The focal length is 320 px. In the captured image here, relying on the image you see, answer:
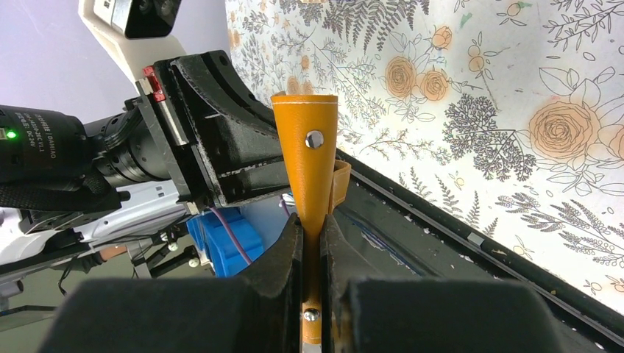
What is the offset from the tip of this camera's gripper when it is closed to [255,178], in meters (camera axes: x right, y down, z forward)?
(-0.040, -0.020, 0.072)

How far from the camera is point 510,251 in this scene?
27.4cm

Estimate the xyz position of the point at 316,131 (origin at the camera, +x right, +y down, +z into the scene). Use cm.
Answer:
(0.1, -1.7, 11.2)

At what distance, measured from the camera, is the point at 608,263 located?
0.212m

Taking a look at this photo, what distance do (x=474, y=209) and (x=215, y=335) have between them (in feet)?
0.984

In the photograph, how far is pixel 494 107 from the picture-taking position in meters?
0.246

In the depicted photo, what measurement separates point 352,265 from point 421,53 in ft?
0.843

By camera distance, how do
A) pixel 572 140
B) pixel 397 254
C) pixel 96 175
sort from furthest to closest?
pixel 397 254 → pixel 96 175 → pixel 572 140

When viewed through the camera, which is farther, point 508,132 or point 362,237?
point 362,237

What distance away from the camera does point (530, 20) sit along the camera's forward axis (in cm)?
21.0

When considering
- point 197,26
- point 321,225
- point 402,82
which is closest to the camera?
point 321,225

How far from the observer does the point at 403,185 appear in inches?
13.94

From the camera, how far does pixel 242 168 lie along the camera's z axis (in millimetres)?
210

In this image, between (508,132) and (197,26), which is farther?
(197,26)

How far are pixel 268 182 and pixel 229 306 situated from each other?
0.191 meters

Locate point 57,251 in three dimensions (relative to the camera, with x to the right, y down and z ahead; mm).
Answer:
(-354, 99, 432)

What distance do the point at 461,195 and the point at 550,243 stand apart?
7.8 cm

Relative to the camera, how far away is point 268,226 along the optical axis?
78.0 cm

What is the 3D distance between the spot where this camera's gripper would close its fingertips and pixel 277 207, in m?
0.550

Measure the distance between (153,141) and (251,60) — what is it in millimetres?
429

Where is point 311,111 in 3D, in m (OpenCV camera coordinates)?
(-0.001, -0.024, 0.110)

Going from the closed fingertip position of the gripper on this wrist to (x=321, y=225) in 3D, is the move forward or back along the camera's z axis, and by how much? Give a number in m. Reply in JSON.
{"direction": "back", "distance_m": 0.024}

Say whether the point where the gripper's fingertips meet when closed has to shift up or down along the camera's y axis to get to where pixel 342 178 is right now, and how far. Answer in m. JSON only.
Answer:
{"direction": "up", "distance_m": 0.019}

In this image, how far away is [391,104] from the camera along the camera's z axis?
1.095 ft

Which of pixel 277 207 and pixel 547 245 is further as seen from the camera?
pixel 277 207

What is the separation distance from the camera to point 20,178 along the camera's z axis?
0.180 meters

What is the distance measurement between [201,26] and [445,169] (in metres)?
0.628
